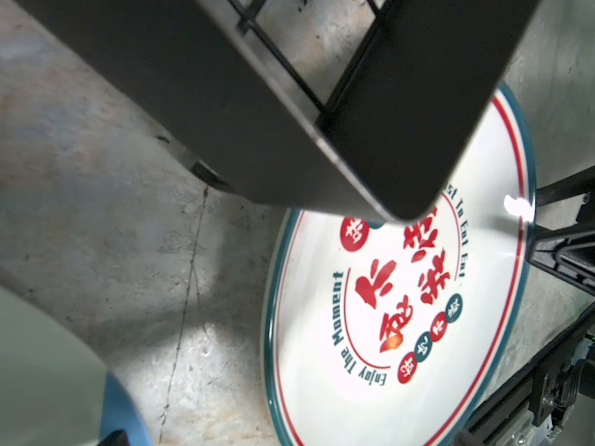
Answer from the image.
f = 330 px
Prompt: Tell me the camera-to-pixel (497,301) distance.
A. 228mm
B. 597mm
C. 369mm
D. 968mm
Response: A

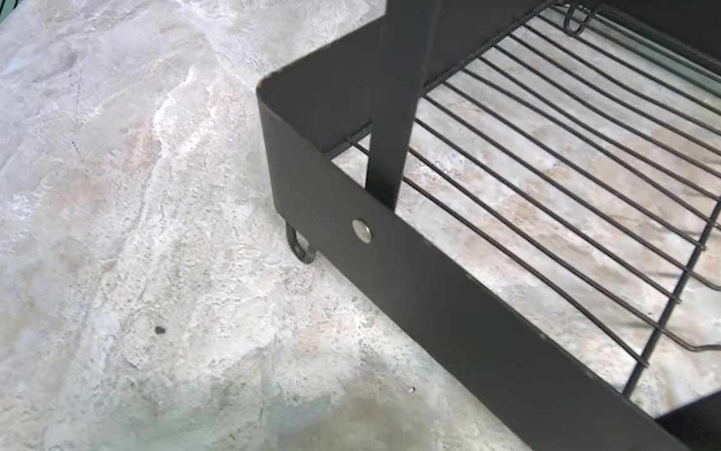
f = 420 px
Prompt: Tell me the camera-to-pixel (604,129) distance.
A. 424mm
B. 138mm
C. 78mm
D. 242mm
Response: D

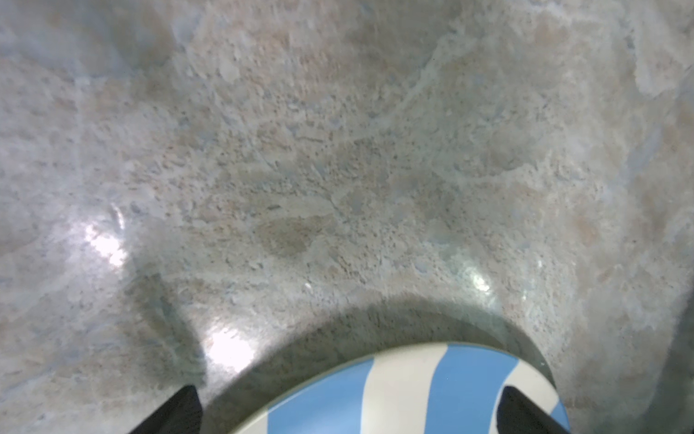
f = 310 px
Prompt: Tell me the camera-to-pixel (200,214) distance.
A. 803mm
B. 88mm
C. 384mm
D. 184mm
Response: B

